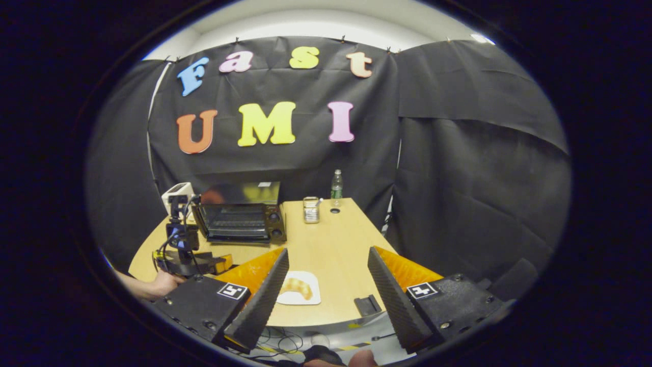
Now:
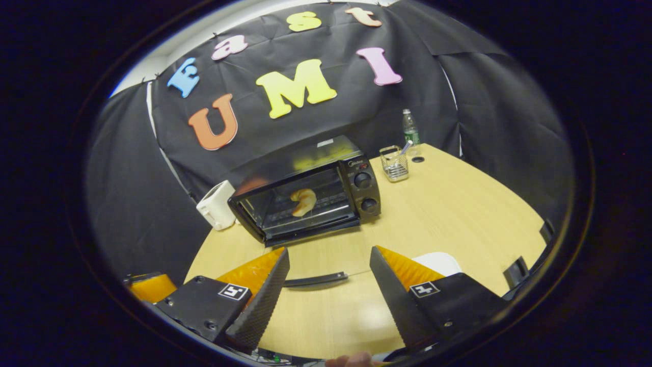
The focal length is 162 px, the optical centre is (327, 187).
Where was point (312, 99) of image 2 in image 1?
[274, 139]
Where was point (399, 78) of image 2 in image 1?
[351, 138]
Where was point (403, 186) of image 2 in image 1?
[311, 227]
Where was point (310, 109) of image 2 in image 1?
[269, 147]
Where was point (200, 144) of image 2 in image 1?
[178, 143]
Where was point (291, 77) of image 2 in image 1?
[266, 114]
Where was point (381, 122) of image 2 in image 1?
[321, 171]
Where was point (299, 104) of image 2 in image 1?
[263, 140]
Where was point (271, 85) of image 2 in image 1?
[248, 116]
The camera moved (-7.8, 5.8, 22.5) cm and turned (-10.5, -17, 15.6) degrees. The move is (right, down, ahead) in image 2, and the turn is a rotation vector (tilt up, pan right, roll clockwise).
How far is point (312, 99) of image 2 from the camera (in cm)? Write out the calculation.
In image 1: (274, 139)
Lens distortion: too large to triangulate
Estimated depth ≈ 69.0 cm
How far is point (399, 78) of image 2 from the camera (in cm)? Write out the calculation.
In image 1: (351, 138)
Lens distortion: too large to triangulate
Estimated depth ≈ 61.3 cm
